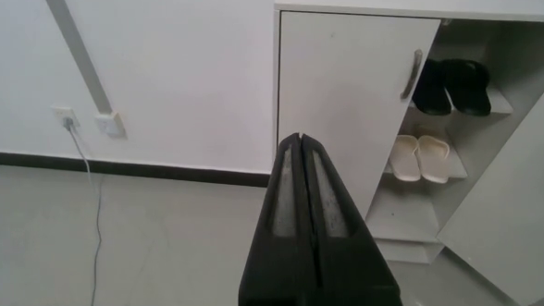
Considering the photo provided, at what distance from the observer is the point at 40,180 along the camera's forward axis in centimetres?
107.3

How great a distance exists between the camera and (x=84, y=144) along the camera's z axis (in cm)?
101.1

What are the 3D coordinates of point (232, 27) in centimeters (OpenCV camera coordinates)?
(-9.1, -28.7, 69.1)

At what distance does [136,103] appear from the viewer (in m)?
0.86

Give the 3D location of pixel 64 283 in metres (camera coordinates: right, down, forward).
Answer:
(-0.583, 0.366, 0.837)

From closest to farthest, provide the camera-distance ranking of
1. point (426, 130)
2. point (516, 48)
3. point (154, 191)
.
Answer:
point (516, 48)
point (426, 130)
point (154, 191)

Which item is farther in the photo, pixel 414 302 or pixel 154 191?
pixel 154 191

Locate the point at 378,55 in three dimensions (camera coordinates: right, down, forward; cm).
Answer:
(15.9, -14.6, 44.8)

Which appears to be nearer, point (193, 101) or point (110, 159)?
point (193, 101)

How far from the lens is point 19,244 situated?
3.014 ft

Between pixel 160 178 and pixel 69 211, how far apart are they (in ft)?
0.99

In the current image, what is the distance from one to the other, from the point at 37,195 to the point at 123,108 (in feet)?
1.60

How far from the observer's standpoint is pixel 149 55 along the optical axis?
30.01 inches

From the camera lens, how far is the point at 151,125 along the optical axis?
91.8 centimetres

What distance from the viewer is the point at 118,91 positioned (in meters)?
0.85

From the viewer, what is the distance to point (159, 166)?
1031 mm

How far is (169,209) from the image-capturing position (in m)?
0.99

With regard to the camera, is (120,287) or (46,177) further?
(46,177)

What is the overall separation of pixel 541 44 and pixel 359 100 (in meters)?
0.32

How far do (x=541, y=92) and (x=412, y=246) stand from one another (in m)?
0.55

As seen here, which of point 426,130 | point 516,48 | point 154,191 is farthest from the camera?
point 154,191

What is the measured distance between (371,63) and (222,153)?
0.62m

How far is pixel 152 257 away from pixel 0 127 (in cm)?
68.2
